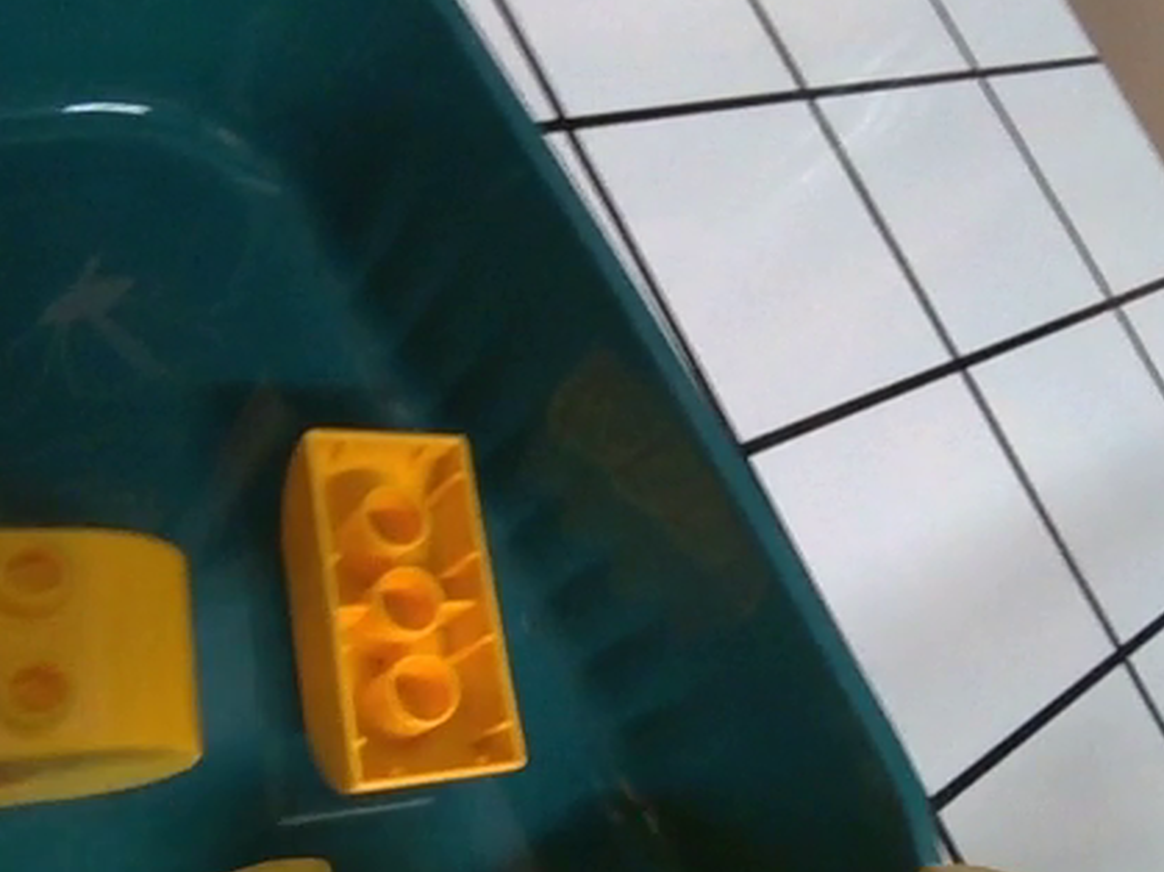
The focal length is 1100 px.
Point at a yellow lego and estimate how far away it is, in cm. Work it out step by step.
Pixel: (406, 692)
Edges: (366, 431), (421, 782)
Apparent size = √((421 - 366)² + (782 - 431)²) = 355 px
Real size ≈ 6.3 cm
Depth = focal length × real size / apparent size = 1100 × 6.3 / 355 = 19.5 cm
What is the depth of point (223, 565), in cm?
20.2
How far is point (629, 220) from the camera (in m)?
0.291
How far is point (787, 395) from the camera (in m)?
0.297
